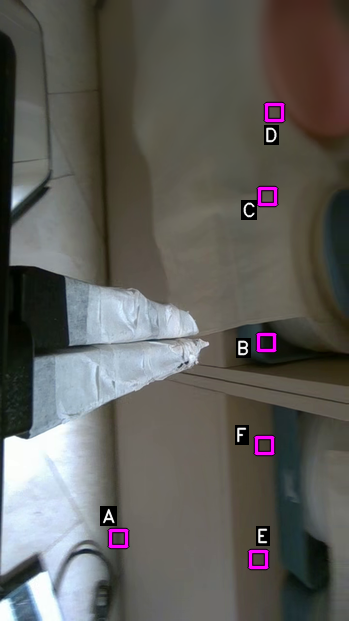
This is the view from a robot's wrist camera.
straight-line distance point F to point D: 43.6 centimetres
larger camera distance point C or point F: Point F
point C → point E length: 48.2 centimetres
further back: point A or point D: Point A
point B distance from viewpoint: 38.6 centimetres
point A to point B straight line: 66.0 centimetres
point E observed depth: 42.7 centimetres
